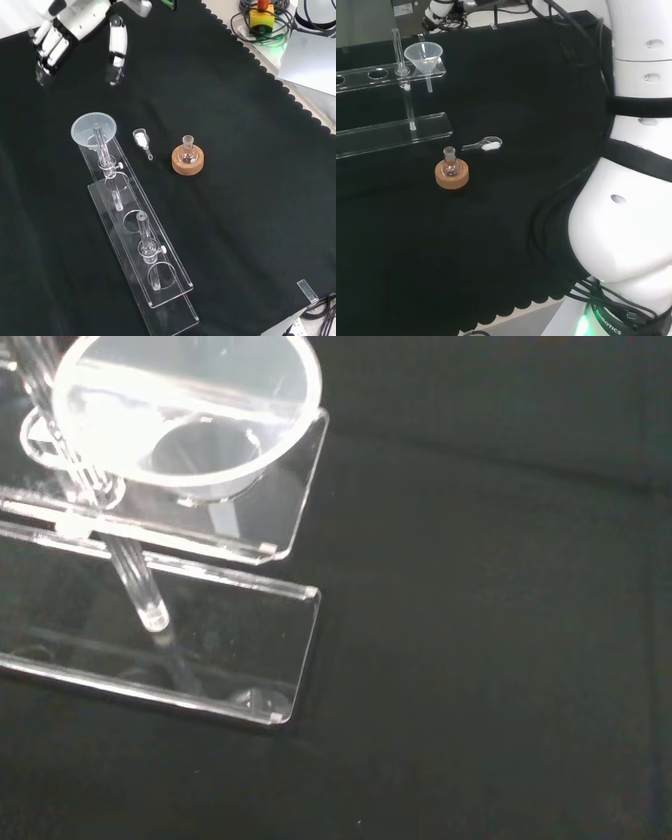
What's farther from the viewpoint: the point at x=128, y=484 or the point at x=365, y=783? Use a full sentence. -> Between the point at x=128, y=484 and the point at x=365, y=783, the greater distance from the camera belongs to the point at x=365, y=783.
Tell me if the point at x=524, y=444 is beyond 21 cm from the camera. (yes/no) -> yes
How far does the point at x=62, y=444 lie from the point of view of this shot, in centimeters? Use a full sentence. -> The camera is separated from the point at x=62, y=444 by 25.4 cm.
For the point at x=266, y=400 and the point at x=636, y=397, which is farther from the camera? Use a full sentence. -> From the camera's viewpoint, the farther of the point at x=266, y=400 and the point at x=636, y=397 is the point at x=636, y=397.
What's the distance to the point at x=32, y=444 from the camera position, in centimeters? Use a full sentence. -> The depth of the point at x=32, y=444 is 25.5 cm.
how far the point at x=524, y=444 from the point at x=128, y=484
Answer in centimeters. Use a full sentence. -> The real-world distance between the point at x=524, y=444 and the point at x=128, y=484 is approximately 36.1 cm.
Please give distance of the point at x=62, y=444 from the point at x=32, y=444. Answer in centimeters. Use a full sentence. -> Going straight from the point at x=62, y=444 to the point at x=32, y=444 covers 1.2 cm.
